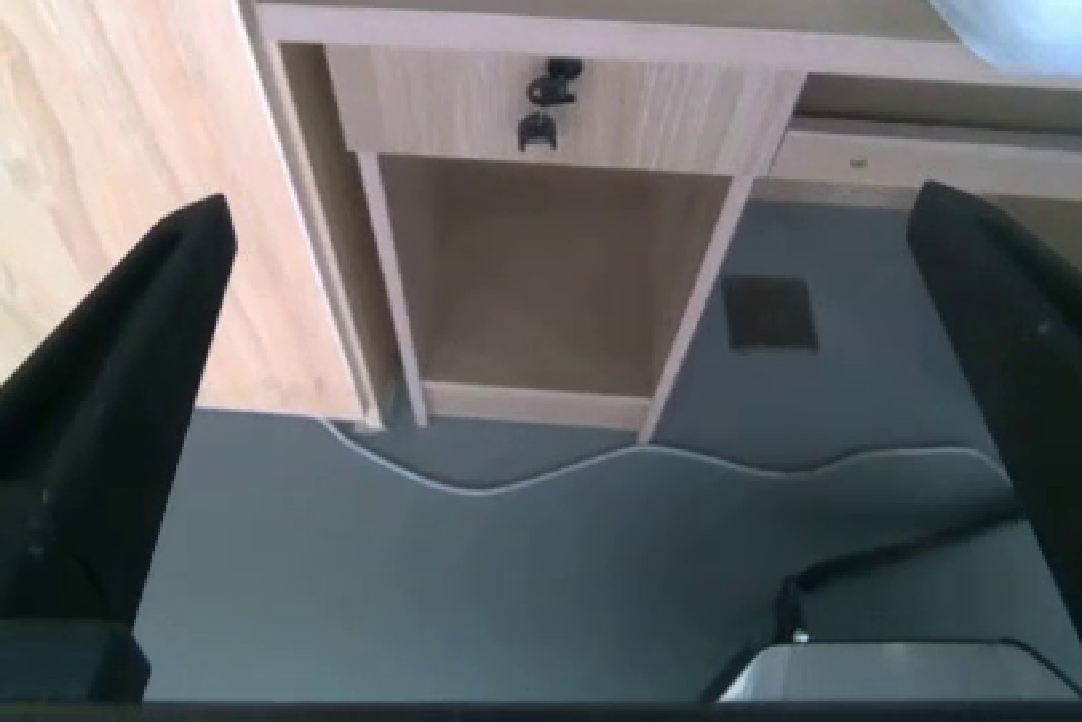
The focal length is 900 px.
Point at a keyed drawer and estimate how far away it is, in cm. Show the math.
Location: (685, 118)
Endpoints: (338, 100), (780, 122)
Size in pixels = sqrt((780 - 338)^2 + (122 - 100)^2) = 443 px
Real size: about 28.4 cm
Distance = focal length * real size / size in pixels = 900 * 28.4 / 443 = 57.7 cm
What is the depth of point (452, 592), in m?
1.023
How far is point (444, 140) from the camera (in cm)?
60.6
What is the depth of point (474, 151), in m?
0.611
